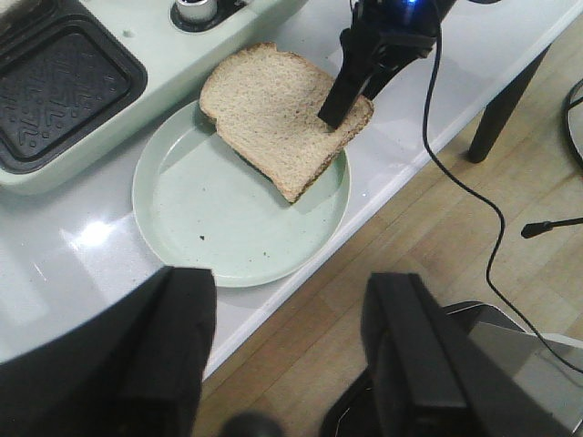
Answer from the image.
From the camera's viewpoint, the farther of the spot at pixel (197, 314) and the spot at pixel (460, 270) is the spot at pixel (460, 270).
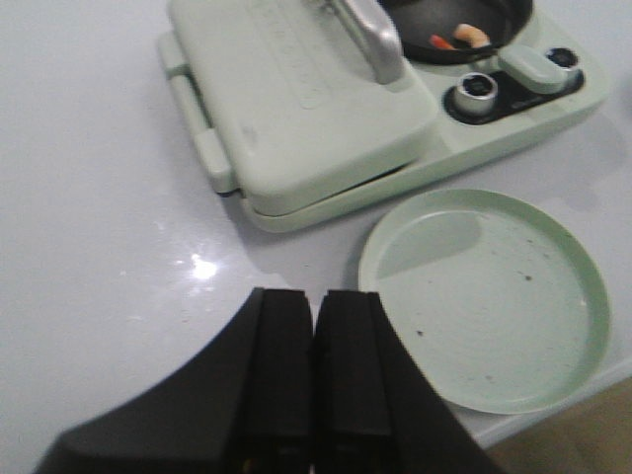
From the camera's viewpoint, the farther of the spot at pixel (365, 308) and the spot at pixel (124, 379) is the spot at pixel (124, 379).
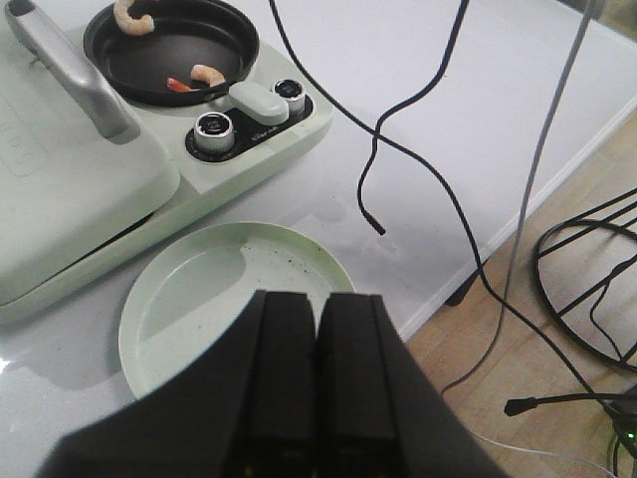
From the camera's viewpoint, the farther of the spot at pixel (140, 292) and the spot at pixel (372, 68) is the spot at pixel (372, 68).
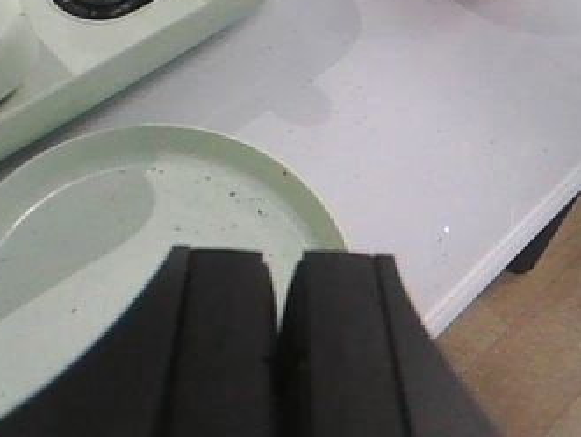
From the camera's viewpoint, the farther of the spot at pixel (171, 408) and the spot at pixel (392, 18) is the spot at pixel (392, 18).
